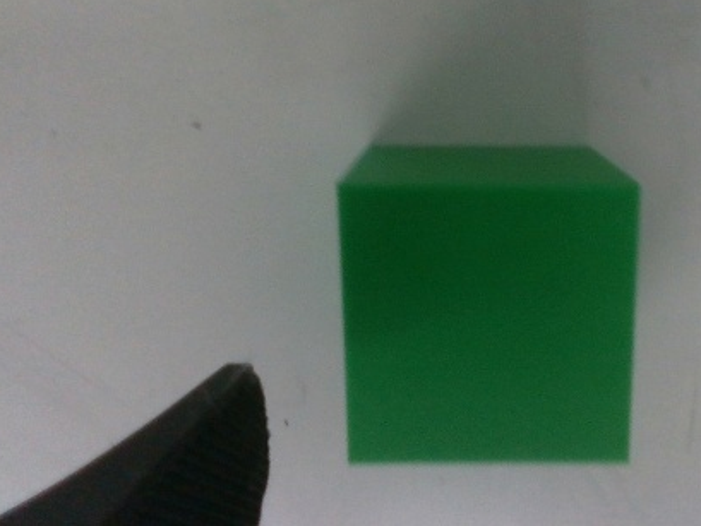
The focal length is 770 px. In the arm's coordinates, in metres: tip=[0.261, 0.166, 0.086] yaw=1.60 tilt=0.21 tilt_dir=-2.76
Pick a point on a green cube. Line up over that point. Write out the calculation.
Green cube: at (487, 324)
Going straight down, the gripper lands at: (507, 367)
Offset right in the picture ≈ -0.004 m
Offset up in the picture ≈ 0.008 m
Picture right, in the arm's axes = (cos(yaw), sin(yaw)) = (cos(1.60), sin(1.60)) = (-0.029, 1.000)
Picture up, in the arm's axes = (-sin(yaw), cos(yaw)) = (-1.000, -0.029)
Move = offset right * picture right + offset up * picture up = -0.004 * (-0.029, 1.000) + 0.008 * (-1.000, -0.029) = (-0.008, -0.004) m
Goal = tip + move = (0.261, 0.166) + (-0.008, -0.004) = (0.253, 0.162) m
Length of the move = sqrt((-0.008)^2 + (-0.004)^2) = 0.009 m
Lined up to begin with (within 0.02 m)? 0.009 < 0.02, so yes
